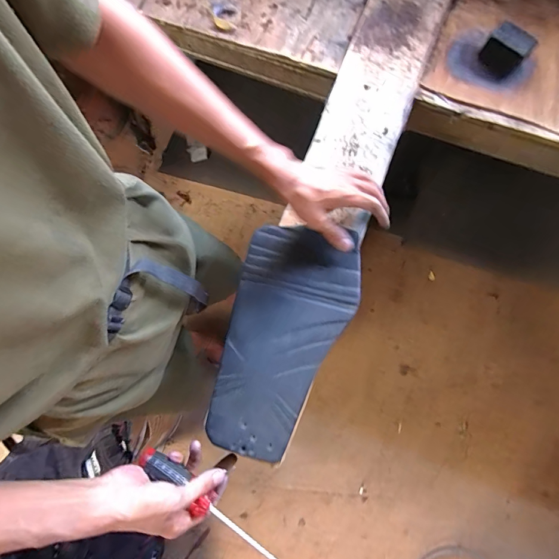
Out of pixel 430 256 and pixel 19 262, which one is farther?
pixel 430 256

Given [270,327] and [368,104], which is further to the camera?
[368,104]

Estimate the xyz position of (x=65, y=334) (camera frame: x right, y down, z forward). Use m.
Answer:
(-0.181, 0.046, 0.304)

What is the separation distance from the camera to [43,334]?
0.933 feet

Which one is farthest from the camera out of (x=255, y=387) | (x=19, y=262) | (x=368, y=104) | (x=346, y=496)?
(x=346, y=496)

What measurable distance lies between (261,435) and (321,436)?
0.984 metres

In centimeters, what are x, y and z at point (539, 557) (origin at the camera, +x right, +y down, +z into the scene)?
(94.2, 100.7, 130.5)

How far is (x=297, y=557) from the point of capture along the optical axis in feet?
4.126

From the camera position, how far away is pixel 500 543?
1.335 metres

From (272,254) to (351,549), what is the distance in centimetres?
128.0

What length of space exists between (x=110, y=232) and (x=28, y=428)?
0.857ft

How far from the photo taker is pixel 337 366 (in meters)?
1.350

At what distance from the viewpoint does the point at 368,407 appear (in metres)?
1.349

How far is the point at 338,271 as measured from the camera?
0.513 m

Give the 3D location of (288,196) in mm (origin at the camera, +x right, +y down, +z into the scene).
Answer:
(11, -101, 436)

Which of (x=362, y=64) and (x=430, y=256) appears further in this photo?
(x=430, y=256)

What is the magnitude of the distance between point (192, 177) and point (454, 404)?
137.0 cm

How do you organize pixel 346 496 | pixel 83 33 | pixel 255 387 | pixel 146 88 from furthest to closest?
pixel 346 496
pixel 255 387
pixel 146 88
pixel 83 33

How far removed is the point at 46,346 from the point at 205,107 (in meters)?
0.269

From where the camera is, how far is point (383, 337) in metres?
1.382

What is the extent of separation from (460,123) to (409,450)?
3.772ft

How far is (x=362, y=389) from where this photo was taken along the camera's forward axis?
4.433 ft

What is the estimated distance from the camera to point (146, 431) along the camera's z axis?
1.020 m
